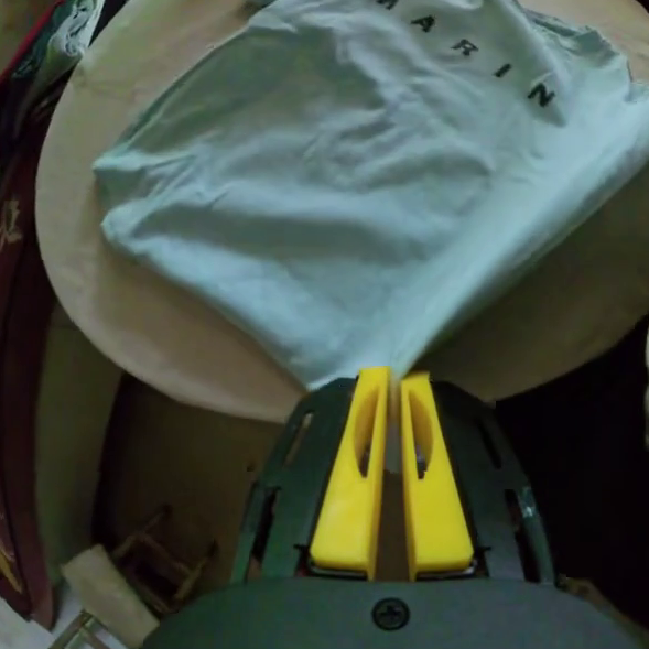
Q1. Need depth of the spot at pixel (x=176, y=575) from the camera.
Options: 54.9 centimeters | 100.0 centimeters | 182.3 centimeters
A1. 100.0 centimeters

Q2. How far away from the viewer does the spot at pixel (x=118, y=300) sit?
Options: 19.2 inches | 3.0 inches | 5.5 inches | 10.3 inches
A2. 10.3 inches

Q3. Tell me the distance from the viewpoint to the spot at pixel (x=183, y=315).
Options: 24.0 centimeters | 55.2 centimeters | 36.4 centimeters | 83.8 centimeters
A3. 24.0 centimeters

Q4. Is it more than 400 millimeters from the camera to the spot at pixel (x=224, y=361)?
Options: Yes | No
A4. No

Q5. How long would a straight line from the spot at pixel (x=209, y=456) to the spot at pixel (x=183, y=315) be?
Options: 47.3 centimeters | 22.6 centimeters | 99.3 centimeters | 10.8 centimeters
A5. 99.3 centimeters

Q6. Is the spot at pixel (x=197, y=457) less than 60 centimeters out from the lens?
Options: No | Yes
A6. No

